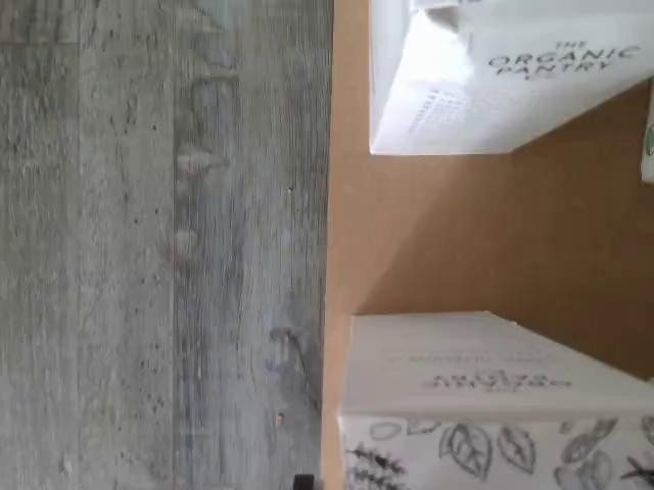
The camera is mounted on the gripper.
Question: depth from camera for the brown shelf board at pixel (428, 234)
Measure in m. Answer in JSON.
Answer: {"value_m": 0.293}

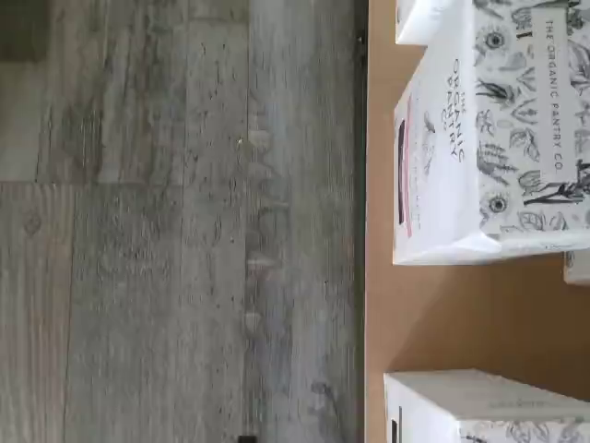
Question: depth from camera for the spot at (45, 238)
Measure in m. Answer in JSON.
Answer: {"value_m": 0.471}

